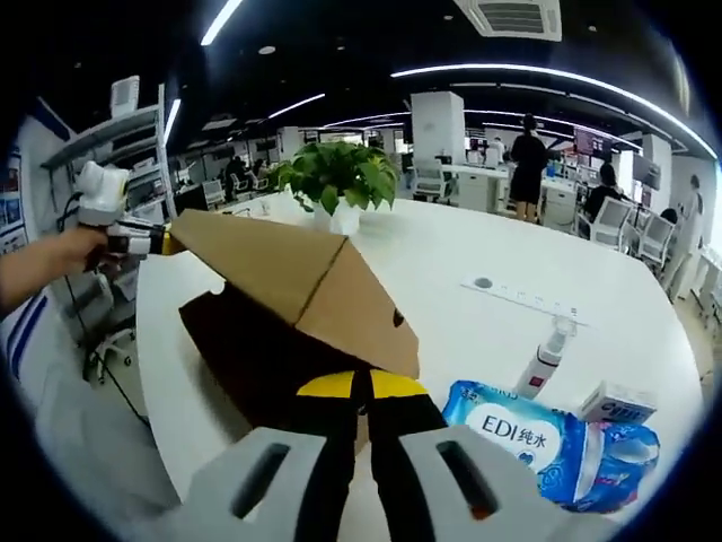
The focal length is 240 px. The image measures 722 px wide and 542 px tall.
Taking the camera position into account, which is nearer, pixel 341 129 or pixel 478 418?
pixel 478 418

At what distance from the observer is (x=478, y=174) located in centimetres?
259.8

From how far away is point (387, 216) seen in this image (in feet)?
2.922

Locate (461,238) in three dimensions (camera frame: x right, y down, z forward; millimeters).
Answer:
(295, -83, 657)

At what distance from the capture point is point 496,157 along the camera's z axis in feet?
13.818

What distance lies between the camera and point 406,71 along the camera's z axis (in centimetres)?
313.9

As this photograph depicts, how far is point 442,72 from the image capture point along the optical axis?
10.800 ft

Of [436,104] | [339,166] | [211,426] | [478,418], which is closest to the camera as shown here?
[478,418]

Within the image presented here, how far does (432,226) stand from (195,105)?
201.91 inches

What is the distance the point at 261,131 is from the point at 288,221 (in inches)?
243.30

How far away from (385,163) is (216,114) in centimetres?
565.4

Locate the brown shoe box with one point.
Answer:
[271, 339]

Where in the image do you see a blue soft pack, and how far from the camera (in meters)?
[530,435], 0.137 meters

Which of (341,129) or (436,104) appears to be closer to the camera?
(436,104)

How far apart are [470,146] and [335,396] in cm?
662.4

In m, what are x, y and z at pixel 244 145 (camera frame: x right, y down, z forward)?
(-3.277, -3.384, 5.404)

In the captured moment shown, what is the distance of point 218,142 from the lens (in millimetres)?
4819

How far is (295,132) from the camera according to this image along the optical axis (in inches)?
211.69

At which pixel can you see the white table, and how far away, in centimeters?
(451,271), 49.6 centimeters

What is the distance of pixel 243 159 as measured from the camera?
5350 millimetres
